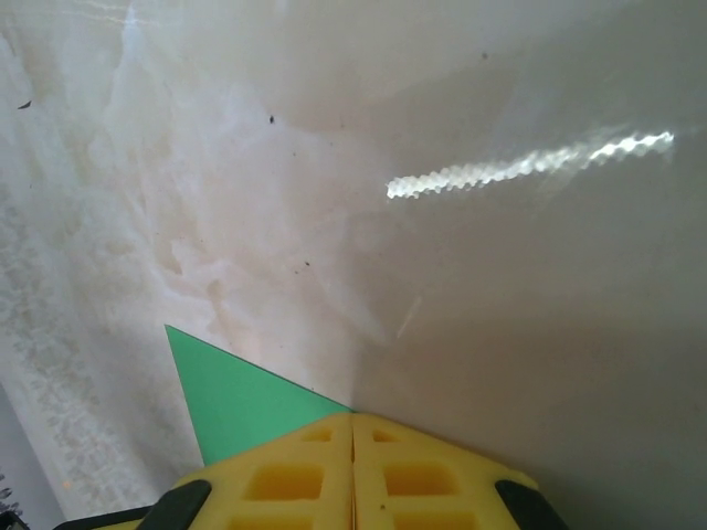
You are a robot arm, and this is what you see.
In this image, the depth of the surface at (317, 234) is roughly 8.0 cm.
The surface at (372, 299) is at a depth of 7.7 cm.
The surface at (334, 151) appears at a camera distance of 7.1 cm.
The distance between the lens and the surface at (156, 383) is 16.2 cm.
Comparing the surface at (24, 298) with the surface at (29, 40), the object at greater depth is the surface at (24, 298).
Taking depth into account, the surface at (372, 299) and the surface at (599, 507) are 4.6 cm apart.
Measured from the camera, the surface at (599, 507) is 6.2 cm away.
